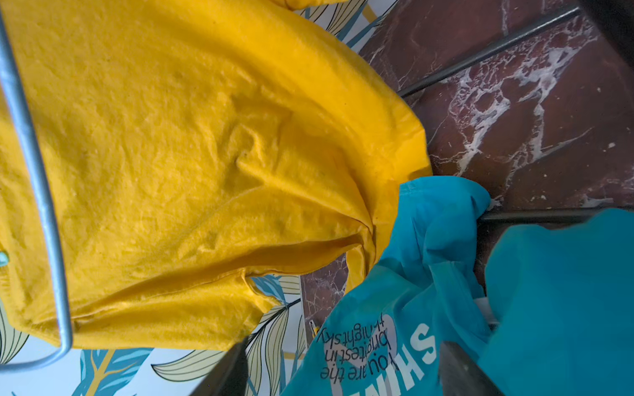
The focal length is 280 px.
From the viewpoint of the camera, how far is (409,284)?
1.152ft

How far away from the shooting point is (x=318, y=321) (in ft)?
2.270

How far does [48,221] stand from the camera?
0.280 m

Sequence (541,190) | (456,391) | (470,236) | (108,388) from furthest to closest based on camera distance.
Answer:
(108,388) → (470,236) → (541,190) → (456,391)

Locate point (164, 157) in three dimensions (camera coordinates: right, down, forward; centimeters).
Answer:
(-15.2, -3.9, 30.1)

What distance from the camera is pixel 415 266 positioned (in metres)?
0.380

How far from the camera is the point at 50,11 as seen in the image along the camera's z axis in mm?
226

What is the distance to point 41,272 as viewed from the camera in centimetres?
30.1

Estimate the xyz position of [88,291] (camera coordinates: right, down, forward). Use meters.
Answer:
(-0.243, 0.094, 0.327)

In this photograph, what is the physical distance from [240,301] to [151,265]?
0.130 m

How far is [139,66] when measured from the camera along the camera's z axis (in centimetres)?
26.4

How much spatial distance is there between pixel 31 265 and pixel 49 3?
21.9 cm

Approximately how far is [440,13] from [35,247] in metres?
0.549

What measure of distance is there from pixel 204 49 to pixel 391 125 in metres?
0.241

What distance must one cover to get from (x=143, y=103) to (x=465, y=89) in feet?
1.229

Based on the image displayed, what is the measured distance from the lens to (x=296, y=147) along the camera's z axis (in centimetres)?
37.0

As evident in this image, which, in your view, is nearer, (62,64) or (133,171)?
(62,64)

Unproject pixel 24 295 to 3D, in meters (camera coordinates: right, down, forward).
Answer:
(-0.284, 0.089, 0.304)

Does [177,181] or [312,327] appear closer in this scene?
[177,181]

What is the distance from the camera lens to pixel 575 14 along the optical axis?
25.6 cm

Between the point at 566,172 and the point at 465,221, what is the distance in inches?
4.26

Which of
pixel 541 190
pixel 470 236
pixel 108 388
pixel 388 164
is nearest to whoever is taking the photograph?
pixel 541 190

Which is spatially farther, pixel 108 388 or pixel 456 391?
pixel 108 388
